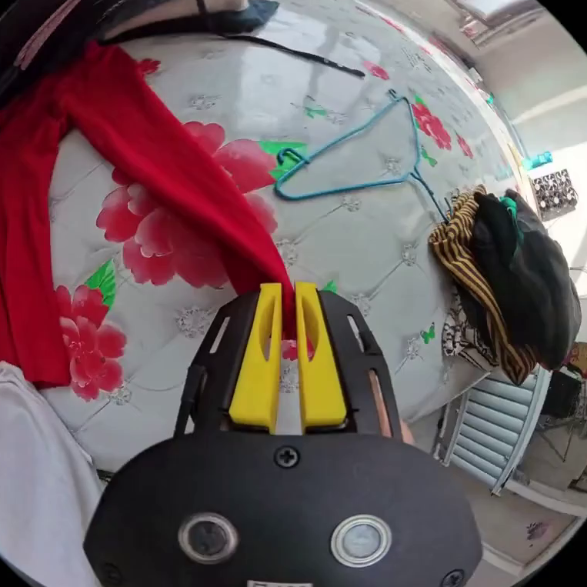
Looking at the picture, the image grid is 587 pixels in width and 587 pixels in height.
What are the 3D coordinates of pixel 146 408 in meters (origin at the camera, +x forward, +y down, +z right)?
(0.180, 0.126, -0.156)

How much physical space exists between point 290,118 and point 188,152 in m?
0.15

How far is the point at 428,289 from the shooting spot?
300mm

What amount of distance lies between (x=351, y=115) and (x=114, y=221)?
1.182ft

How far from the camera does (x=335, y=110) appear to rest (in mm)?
255

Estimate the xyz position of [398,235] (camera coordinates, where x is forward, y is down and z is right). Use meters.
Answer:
(0.280, -0.081, 0.150)

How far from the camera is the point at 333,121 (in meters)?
0.25

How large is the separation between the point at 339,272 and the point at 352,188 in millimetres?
113

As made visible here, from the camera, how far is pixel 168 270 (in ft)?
0.63

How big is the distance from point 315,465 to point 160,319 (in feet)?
0.67

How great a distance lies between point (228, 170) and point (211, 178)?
1.38 inches

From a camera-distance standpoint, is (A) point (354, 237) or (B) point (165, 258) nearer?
(B) point (165, 258)

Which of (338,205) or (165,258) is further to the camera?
(338,205)

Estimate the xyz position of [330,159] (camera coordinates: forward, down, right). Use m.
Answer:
(0.247, -0.173, 0.050)

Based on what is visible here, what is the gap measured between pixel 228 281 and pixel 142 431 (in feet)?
0.65

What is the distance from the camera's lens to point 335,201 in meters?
0.25

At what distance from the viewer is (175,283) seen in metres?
0.20

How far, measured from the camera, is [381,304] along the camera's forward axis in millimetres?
269

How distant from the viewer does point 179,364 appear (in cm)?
19.4

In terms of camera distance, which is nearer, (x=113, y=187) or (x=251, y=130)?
(x=113, y=187)

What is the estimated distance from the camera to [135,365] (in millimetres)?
181
